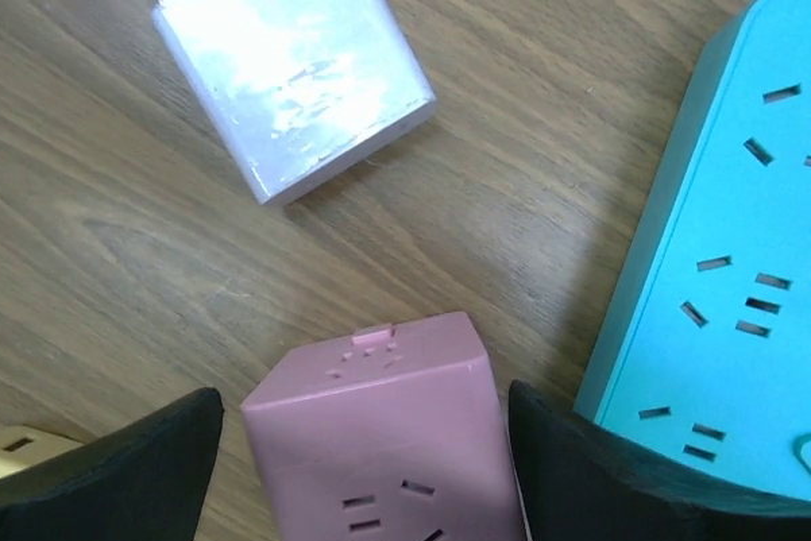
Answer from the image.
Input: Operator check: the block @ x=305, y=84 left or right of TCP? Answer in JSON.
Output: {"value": "left"}
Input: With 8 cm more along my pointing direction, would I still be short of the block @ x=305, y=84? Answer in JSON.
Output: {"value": false}
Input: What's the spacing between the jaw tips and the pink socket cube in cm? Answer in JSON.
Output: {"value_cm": 3}
